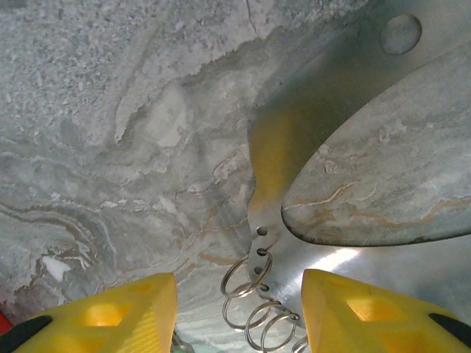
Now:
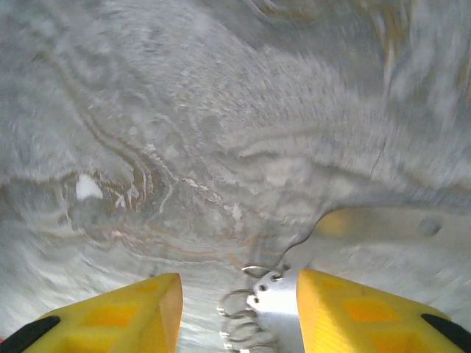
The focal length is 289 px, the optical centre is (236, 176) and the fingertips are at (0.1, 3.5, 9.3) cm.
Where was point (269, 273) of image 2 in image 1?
[251, 249]
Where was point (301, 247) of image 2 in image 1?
[255, 197]
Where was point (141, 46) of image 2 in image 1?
out of view
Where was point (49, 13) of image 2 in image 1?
out of view
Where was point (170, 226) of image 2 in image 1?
[133, 259]
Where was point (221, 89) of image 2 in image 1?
[42, 84]
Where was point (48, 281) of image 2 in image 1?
out of view
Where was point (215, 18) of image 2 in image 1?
out of view
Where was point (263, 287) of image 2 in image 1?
[257, 270]
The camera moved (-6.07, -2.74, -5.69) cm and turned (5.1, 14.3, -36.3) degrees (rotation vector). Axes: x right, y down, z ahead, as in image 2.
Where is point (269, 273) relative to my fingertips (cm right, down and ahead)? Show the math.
Same point in image 1: (251, 249)
Lens distortion: small
Corrected for the turn = (251, 249) rotated by (-5.1, -14.3, 36.3) degrees = (124, 250)
Shift in x = 124 − 269 = -145 px
Pixels from centre = 124 − 236 = -112 px
Depth = (focal length × move right − pixels from centre × move ahead) / shift = (289 × (-6.07) − (-112) × (-5.69)) / (-145) = (-1754.23 − 637.28) / (-145) = -2391.51 / (-145) = 16.5 cm
Right of the camera = (x − centre x) × depth / focal length = (269 − 236) × 16.5 / 289 = 1.9 cm
Down from the camera = (y − centre y) × depth / focal length = (273 − 176) × 16.5 / 289 = 5.5 cm
From the fingertips = (right, down, depth) − fingertips = (1.9, 5.5, 16.5) − (0.1, 3.5, 9.3) = (1.8, 2.0, 7.2) cm
Between the fingers? no
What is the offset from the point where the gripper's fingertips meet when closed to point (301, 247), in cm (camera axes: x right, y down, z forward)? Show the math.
Same point in image 1: (255, 197)
Lens distortion: small
Corrected for the turn = (255, 197) rotated by (-5.1, -14.3, 36.3) degrees = (162, 207)
Shift in x = 162 − 301 = -139 px
Pixels from centre = 162 − 236 = -74 px
Depth = (focal length × move right − pixels from centre × move ahead) / shift = (289 × (-6.07) − (-74) × (-5.69)) / (-139) = (-1754.23 − 421.06) / (-139) = -2175.29 / (-139) = 15.6 cm
Right of the camera = (x − centre x) × depth / focal length = (301 − 236) × 15.6 / 289 = 3.5 cm
Down from the camera = (y − centre y) × depth / focal length = (247 − 176) × 15.6 / 289 = 3.8 cm
From the fingertips = (right, down, depth) − fingertips = (3.5, 3.8, 15.6) − (0.1, 3.5, 9.3) = (3.4, 0.3, 6.3) cm
Between the fingers? no
